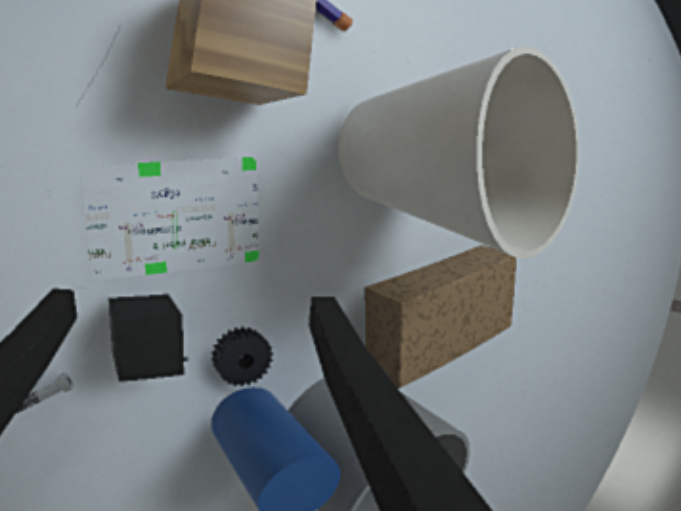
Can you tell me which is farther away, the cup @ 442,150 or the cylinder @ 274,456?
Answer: I'd go with the cylinder.
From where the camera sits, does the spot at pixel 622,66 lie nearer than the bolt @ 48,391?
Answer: No.
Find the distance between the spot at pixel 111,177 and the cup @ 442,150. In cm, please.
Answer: It comes to 14.2 cm.
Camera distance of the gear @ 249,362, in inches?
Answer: I'd say 8.9 in.
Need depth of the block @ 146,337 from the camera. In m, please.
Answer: Looks like 0.170 m.
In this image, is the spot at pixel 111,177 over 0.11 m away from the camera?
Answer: Yes.
